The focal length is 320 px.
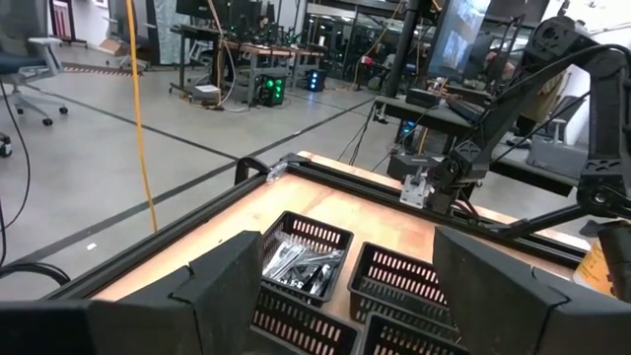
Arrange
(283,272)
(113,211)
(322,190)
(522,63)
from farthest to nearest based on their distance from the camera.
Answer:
(113,211) → (322,190) → (522,63) → (283,272)

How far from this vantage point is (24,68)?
2534mm

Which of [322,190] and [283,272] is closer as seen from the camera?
[283,272]

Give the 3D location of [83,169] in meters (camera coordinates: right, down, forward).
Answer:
(-1.654, -0.081, 2.227)

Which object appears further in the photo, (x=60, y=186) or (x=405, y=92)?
(x=60, y=186)

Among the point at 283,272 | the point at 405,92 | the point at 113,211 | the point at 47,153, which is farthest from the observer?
the point at 47,153

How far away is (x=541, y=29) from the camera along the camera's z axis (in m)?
0.488

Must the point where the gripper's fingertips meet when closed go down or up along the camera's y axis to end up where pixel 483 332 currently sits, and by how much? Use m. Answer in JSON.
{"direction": "down", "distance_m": 0.018}

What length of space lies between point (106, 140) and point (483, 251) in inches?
127.43

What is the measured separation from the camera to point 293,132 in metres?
3.912

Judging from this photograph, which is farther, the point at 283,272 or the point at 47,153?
the point at 47,153

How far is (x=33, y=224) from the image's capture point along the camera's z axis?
1.640m

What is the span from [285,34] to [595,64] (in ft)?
17.577

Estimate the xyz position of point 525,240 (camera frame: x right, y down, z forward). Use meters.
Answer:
(0.428, 0.122, 0.652)

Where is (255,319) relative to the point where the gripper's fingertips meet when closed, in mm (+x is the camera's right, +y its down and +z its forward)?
(-80, 137, 246)

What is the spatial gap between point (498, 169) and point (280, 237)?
3.040 ft

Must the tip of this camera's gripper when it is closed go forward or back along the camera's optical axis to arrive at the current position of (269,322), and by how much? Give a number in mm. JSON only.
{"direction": "forward", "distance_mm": 240}

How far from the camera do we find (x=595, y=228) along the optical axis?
1.495ft

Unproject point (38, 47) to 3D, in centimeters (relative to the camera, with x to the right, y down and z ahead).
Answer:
(-230.9, -109.9, 261.6)

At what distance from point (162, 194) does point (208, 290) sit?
2.304m

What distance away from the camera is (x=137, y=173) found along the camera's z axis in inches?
91.41

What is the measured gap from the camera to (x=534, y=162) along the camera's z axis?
3.439ft

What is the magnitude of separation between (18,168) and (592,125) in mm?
2859

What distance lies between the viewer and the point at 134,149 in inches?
104.75

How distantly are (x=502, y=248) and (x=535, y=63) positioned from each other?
34.5 cm

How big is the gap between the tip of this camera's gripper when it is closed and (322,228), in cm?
38.1

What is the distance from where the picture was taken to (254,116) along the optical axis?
420.3 cm
